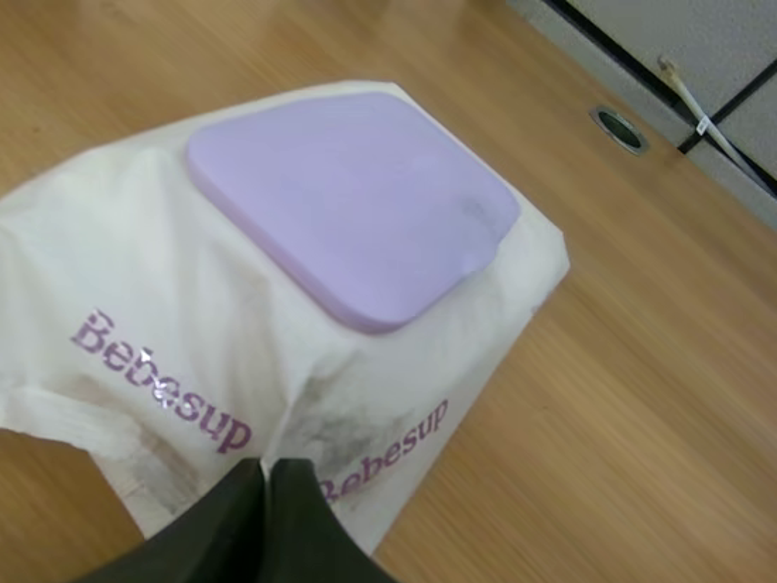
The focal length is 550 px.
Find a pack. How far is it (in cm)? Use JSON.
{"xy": [157, 297], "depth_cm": 12.6}
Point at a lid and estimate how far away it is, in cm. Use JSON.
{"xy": [346, 198], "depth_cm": 15.2}
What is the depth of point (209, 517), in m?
0.094
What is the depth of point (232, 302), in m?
0.127
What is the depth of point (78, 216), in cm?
12.5
